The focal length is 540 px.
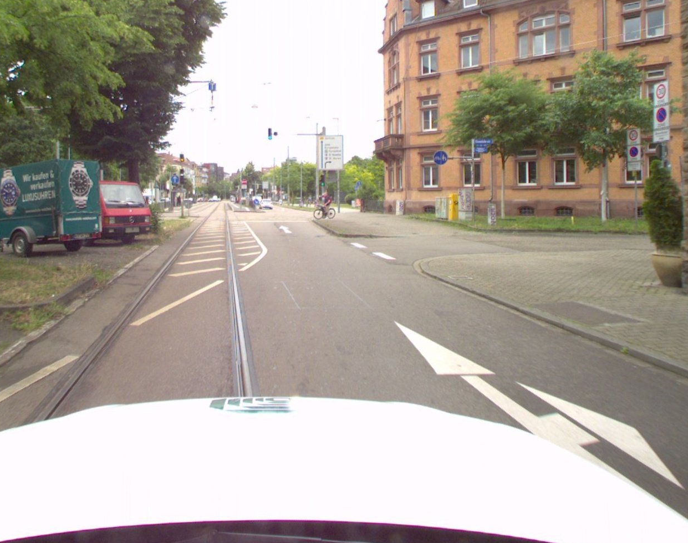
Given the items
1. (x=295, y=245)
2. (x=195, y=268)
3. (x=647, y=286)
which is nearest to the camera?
(x=647, y=286)

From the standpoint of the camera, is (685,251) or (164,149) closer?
(685,251)

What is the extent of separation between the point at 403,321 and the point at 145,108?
13.7 metres

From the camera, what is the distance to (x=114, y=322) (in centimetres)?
610

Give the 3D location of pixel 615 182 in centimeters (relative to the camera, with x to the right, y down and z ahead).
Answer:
(1397, -489, 3139)

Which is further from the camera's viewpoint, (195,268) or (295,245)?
(295,245)

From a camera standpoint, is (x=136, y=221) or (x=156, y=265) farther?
(x=136, y=221)

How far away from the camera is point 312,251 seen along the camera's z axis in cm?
1495

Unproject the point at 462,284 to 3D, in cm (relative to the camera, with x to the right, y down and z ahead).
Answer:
(188, 17, 975)

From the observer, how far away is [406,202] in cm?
3776

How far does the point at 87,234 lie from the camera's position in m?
12.5

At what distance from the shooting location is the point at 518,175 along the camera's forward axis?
3386 cm

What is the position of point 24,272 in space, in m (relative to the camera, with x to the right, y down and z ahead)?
(-5.69, 0.06, 8.78)

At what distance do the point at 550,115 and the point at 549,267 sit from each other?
13.1 meters

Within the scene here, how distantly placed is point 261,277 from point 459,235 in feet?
40.1

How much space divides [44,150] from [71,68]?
52.6m

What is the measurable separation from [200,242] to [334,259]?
6404 mm

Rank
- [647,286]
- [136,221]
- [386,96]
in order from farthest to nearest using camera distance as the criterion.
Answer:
1. [386,96]
2. [136,221]
3. [647,286]

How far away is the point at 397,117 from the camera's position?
3920 centimetres

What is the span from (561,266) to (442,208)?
1578 cm

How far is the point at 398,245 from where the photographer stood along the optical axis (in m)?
17.3

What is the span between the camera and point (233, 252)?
14410 millimetres

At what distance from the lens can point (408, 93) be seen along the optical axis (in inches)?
1445
